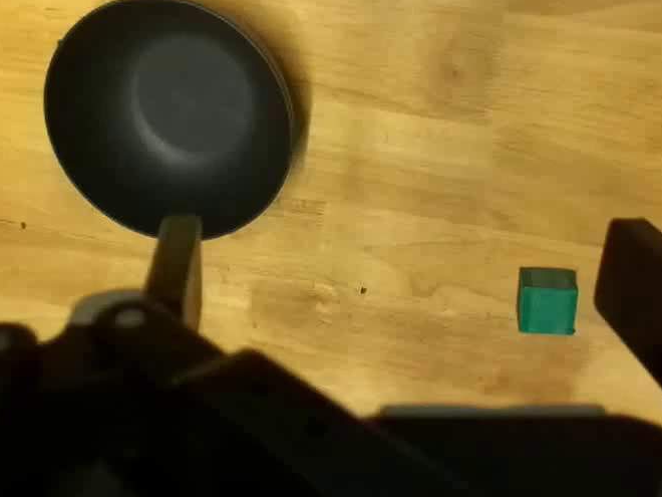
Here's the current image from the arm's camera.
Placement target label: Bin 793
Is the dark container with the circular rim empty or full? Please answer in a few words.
It appears empty.
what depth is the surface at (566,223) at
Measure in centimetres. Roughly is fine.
About 53 centimeters
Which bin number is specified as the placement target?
The specified placement target is bin 793.
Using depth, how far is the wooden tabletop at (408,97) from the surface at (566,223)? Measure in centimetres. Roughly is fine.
About 14 centimeters
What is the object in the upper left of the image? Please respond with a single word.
Bowl
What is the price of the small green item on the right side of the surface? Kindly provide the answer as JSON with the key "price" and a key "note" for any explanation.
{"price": null, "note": "The price cannot be determined from the photo."}
